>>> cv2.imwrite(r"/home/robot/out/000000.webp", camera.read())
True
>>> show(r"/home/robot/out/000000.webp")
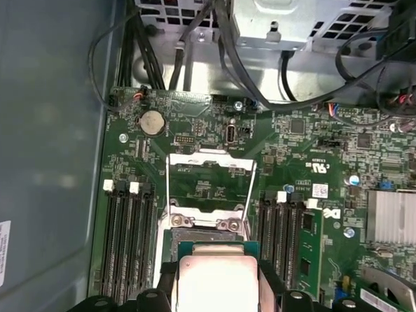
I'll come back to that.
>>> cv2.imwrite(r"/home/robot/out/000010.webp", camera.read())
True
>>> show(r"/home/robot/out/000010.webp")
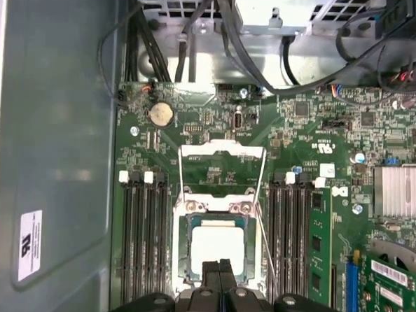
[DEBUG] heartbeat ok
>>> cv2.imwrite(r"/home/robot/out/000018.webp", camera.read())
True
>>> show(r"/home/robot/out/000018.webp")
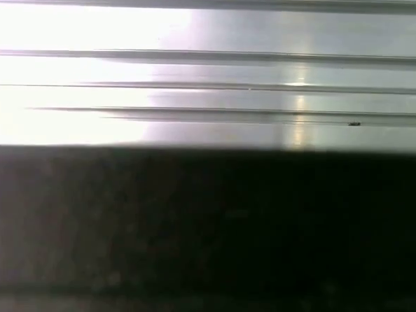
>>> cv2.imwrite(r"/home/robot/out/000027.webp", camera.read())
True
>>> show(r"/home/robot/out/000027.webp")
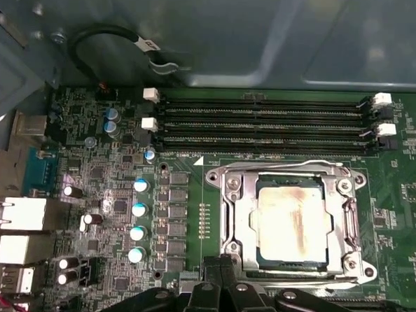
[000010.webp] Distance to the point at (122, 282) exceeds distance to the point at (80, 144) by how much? 5.1 centimeters
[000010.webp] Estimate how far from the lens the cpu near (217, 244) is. 22.8 centimeters
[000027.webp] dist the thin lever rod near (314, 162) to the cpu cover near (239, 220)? 6.2 centimeters
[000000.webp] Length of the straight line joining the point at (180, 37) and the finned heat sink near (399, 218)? 24.4 centimeters
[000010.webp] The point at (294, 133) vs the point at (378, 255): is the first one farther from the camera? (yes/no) yes
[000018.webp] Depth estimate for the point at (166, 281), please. 12.5 centimeters
